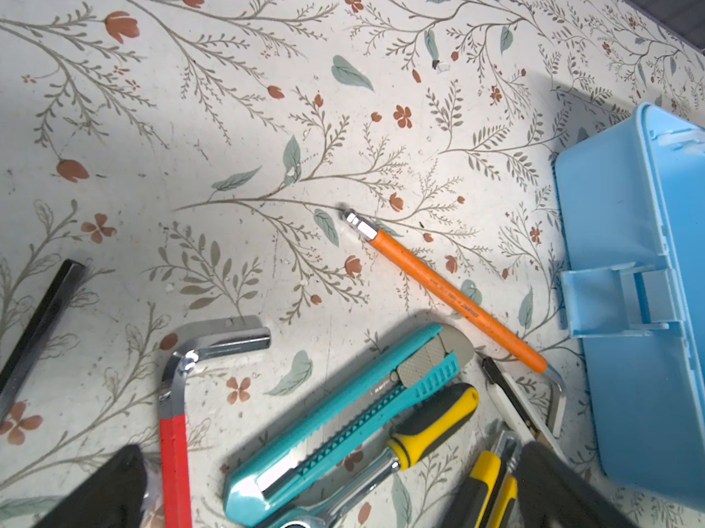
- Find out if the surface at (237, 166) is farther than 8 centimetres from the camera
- yep
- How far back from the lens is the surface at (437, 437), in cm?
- about 21.2 centimetres
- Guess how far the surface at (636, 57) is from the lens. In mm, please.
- about 465 millimetres
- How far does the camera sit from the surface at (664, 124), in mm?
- about 305 millimetres
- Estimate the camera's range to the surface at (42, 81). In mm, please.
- about 156 millimetres
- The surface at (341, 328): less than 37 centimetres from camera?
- yep
